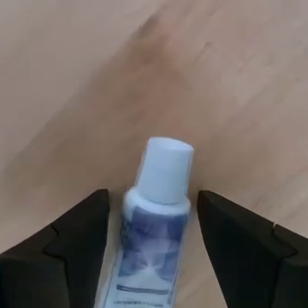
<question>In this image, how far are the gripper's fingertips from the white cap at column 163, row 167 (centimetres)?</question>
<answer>1.7cm</answer>
